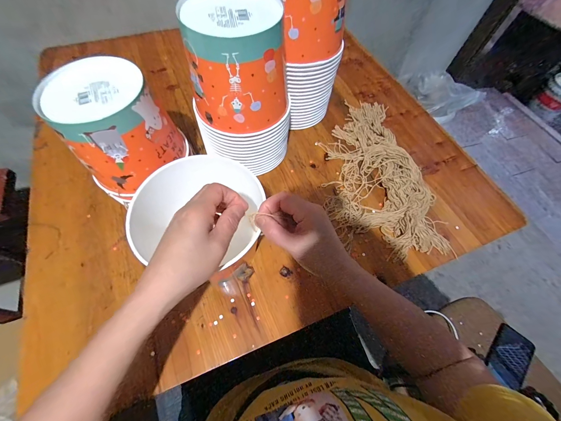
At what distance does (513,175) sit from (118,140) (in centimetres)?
218.9

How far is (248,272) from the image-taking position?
1.288 ft

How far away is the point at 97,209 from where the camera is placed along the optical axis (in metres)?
0.431

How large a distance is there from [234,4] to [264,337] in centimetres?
46.3

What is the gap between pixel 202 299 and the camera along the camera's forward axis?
37.1 cm

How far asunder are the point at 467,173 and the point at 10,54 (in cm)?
113.6

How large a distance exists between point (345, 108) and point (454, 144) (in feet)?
0.834

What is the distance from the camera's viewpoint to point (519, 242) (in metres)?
1.197

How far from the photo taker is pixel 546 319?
1.053 meters

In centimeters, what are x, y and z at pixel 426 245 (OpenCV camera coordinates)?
(25.7, 6.1, 41.8)

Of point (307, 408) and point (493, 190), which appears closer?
point (307, 408)

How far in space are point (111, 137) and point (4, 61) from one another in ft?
2.143

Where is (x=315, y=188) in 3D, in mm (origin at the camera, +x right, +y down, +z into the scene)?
(70, -44, 471)

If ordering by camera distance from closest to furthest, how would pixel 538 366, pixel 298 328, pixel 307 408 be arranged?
1. pixel 307 408
2. pixel 298 328
3. pixel 538 366

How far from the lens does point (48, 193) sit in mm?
437

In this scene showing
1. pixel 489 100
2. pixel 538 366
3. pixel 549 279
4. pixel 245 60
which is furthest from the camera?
pixel 489 100

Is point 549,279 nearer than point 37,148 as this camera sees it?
No

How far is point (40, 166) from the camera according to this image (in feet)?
1.497

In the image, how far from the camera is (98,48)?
63.9 cm

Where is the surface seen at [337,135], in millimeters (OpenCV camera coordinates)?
(128, -168, 534)

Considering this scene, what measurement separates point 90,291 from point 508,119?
2781mm

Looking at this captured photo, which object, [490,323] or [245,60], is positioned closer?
[245,60]

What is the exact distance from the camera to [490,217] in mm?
460
